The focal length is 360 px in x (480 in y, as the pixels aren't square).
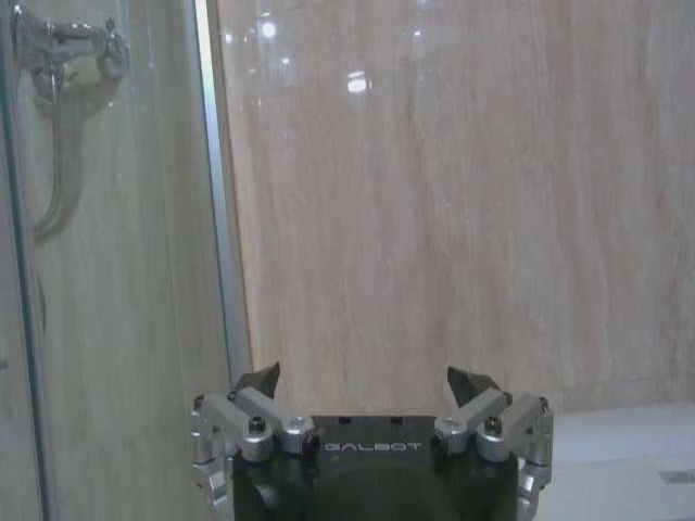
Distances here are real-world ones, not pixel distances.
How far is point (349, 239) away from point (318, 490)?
0.53 m

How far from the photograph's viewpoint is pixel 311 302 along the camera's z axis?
64.3cm

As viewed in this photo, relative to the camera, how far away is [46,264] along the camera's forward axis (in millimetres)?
628

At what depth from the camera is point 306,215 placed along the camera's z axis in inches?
25.43

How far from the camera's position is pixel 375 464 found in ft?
0.39

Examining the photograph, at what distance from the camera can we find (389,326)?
629 millimetres

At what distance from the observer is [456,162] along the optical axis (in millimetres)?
620

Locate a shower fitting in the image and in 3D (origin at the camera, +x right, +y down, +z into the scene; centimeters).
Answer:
[60, 64], at (-42.4, -22.4, 50.9)

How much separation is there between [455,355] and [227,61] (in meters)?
0.58

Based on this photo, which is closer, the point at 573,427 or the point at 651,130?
the point at 573,427

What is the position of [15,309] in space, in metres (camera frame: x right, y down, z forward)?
(-0.274, 0.025, 0.287)

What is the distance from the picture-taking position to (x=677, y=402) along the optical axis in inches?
22.42

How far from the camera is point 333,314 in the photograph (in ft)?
2.09

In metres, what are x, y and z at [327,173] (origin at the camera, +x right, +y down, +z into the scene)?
(-0.045, -0.131, 0.642)

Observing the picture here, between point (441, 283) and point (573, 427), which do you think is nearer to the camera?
point (573, 427)

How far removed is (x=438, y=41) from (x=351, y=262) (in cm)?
33.0

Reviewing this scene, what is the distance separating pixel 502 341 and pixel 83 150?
0.72 metres
